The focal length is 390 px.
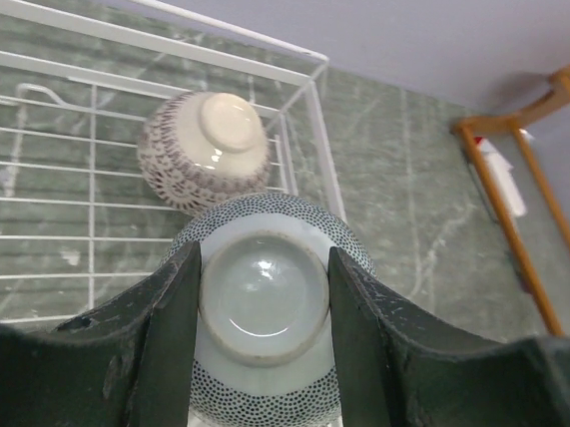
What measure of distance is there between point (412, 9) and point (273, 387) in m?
0.47

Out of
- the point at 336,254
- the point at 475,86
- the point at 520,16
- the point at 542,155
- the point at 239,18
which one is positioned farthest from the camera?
the point at 542,155

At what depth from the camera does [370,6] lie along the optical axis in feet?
1.49

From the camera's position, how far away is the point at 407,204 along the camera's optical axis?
0.52 meters

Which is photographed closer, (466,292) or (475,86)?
(466,292)

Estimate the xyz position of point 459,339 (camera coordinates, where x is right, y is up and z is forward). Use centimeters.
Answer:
(3.0, -2.2, 6.8)

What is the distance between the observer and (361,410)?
0.09m

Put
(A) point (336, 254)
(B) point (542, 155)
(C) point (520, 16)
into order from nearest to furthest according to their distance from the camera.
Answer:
(A) point (336, 254), (C) point (520, 16), (B) point (542, 155)

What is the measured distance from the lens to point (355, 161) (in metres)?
0.50

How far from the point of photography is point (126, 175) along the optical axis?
33.9 centimetres

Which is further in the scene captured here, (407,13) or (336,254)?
(407,13)

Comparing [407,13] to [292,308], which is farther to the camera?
[407,13]

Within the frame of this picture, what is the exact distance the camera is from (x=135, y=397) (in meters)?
0.07

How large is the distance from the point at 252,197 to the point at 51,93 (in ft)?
0.86

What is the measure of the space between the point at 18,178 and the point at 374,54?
17.80 inches

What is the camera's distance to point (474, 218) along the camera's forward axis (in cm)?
58.4

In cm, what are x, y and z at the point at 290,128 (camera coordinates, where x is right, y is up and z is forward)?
(0.7, 10.1, 46.3)

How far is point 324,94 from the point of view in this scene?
0.52 meters

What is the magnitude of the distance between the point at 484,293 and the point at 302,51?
415 millimetres

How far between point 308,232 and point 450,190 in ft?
1.58

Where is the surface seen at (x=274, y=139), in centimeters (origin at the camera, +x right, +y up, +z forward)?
(-1.3, 8.4, 44.1)

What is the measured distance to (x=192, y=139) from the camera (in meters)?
0.28

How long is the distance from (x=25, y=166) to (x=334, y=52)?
393 mm
